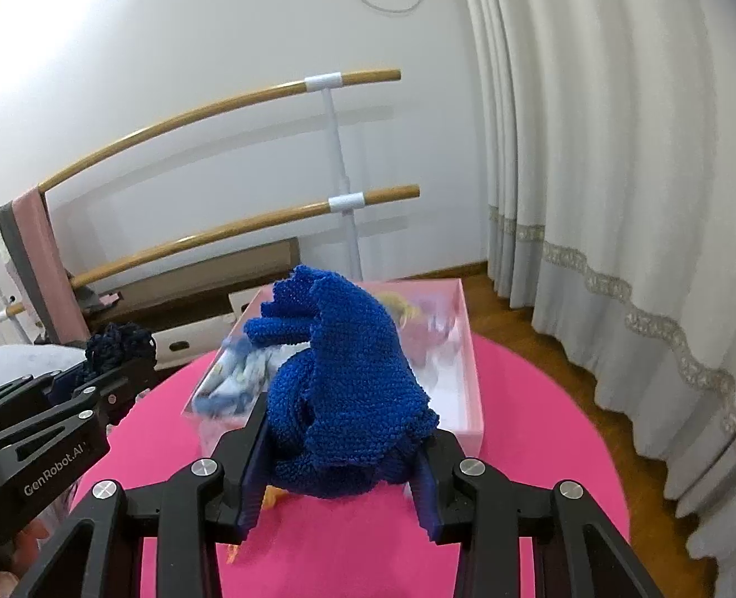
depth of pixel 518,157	46.9in
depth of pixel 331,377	3.7in
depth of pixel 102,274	45.2in
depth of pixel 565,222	43.2in
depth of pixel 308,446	3.4in
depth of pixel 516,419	12.0in
